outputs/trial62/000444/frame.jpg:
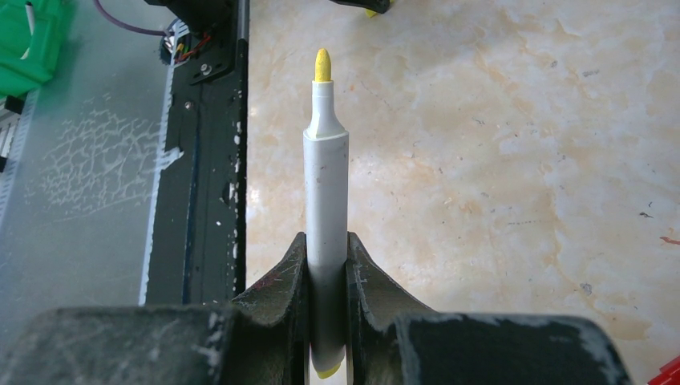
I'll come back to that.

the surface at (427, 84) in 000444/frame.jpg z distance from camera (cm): 30.5
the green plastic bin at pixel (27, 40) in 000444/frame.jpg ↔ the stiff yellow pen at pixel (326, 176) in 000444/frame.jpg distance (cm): 86.4
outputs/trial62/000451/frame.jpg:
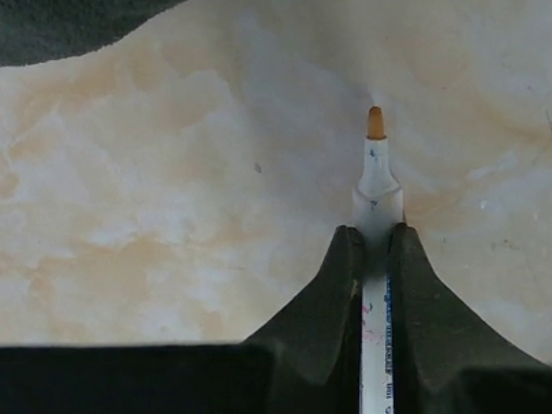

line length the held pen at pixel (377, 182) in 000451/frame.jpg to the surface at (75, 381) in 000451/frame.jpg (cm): 10.8
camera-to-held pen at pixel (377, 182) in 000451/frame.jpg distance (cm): 13.7
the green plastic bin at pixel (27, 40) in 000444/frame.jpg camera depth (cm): 65.3
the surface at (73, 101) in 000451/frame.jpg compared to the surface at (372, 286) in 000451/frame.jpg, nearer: surface at (372, 286) in 000451/frame.jpg
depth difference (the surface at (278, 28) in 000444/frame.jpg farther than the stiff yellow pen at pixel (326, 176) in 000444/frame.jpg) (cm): 32.2
